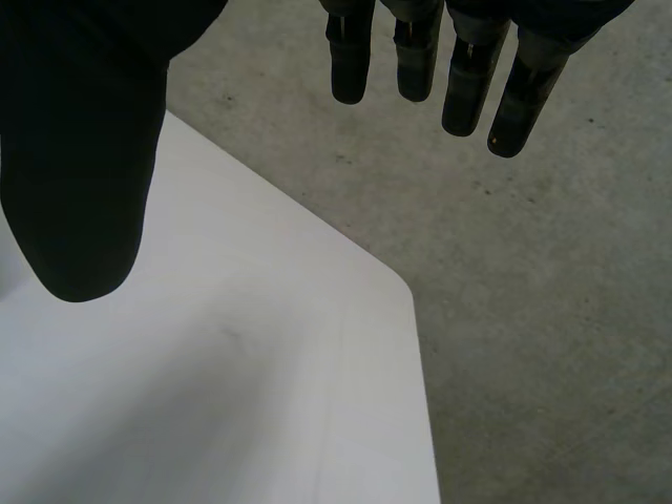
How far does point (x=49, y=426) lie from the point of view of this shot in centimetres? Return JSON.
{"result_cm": 22.8}
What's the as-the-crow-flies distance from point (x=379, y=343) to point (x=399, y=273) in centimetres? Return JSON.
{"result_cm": 26.4}
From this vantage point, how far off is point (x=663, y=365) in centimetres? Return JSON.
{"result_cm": 78.0}
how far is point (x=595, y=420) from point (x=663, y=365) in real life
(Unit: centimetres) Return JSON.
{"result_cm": 17.3}
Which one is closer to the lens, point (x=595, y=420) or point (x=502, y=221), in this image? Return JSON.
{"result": "point (x=502, y=221)"}
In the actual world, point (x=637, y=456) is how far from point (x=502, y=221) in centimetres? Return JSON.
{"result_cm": 63.9}
